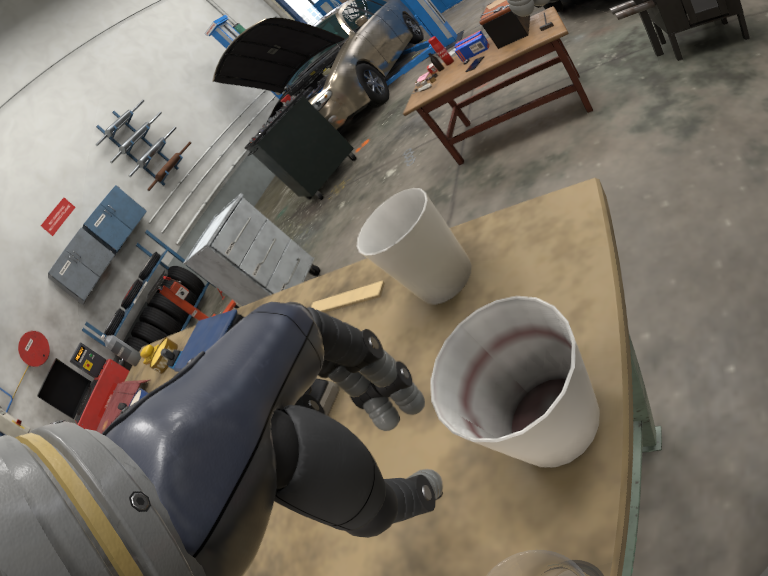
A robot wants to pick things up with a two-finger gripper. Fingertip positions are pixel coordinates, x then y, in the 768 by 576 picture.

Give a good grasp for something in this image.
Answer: [[481, 495], [523, 407]]

